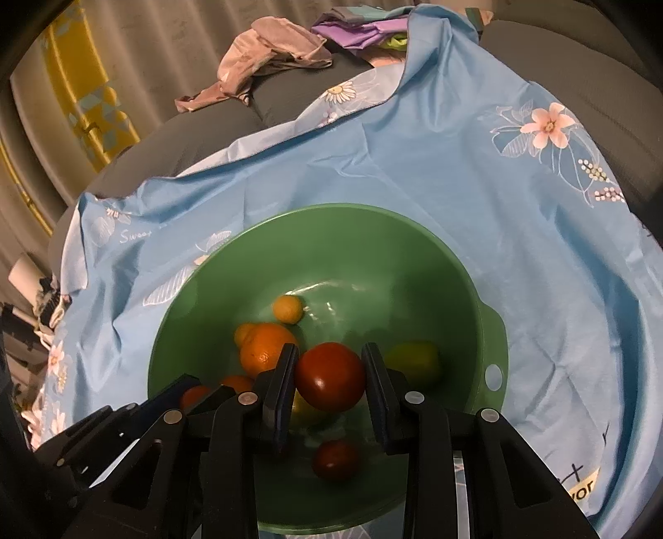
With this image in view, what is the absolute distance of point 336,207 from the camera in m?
0.178

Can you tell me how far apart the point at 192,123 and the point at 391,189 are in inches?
17.86

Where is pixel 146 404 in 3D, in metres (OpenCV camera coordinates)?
(-0.099, 0.064, 0.100)

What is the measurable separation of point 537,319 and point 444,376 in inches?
3.91

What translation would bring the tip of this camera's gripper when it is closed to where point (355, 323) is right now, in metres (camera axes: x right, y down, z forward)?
(0.018, -0.006, 0.072)

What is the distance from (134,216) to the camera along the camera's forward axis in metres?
0.425

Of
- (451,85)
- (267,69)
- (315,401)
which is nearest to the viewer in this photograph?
(315,401)

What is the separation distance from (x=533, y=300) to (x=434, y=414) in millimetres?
165

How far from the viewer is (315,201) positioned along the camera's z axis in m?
0.322

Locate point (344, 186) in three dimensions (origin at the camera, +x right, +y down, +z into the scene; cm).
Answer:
(1.9, -13.6, 33.6)

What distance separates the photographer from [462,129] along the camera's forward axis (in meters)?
0.360

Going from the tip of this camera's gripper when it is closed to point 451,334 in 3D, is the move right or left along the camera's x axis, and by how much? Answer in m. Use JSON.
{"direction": "right", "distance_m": 0.067}

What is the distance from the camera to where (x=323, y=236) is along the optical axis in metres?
0.196

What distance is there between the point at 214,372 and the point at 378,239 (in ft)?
0.546

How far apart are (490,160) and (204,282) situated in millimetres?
404

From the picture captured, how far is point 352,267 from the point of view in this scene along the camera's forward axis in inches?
8.09

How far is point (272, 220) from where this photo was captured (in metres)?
0.191

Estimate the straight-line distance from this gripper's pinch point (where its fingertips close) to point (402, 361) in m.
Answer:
0.044

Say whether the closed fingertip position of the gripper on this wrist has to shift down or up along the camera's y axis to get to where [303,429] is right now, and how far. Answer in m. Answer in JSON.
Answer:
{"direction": "down", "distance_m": 0.065}

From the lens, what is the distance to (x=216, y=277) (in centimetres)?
19.5

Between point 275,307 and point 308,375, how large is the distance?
122mm

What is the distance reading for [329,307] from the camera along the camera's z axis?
0.706 feet

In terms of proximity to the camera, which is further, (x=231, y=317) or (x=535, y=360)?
(x=231, y=317)

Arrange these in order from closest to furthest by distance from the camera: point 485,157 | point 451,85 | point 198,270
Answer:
point 198,270
point 485,157
point 451,85

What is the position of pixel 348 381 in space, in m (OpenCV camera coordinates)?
(0.007, 0.039, 0.099)

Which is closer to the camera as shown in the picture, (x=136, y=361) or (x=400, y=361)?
(x=400, y=361)

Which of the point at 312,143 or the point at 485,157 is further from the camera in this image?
the point at 312,143
